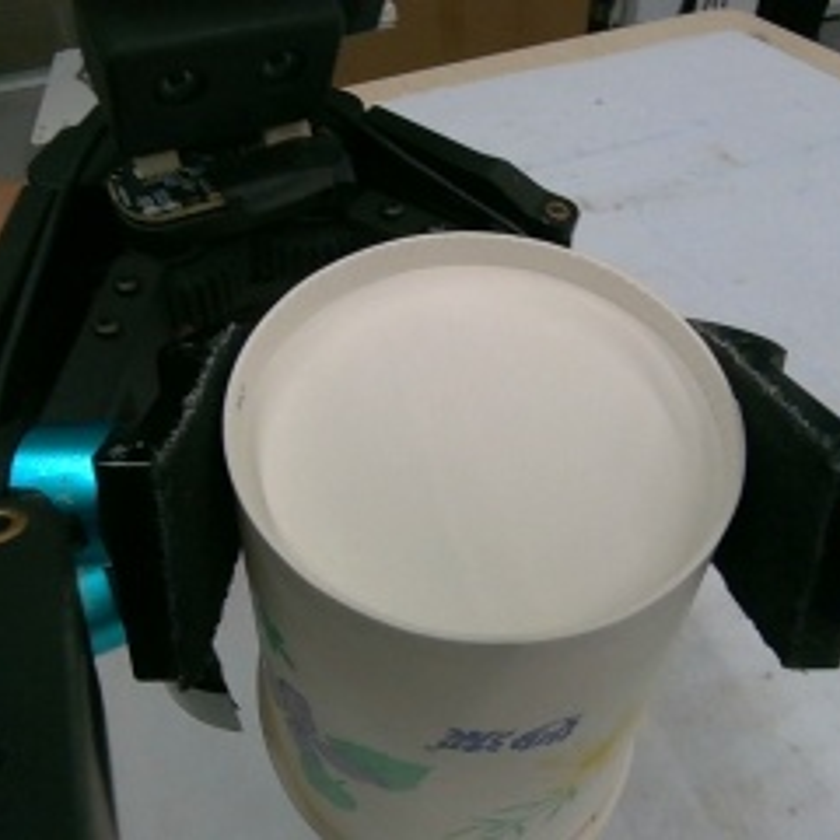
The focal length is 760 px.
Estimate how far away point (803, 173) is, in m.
0.42
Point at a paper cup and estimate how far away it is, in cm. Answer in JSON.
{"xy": [481, 428], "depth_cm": 8.4}
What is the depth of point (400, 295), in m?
0.10
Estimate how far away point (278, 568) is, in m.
0.07
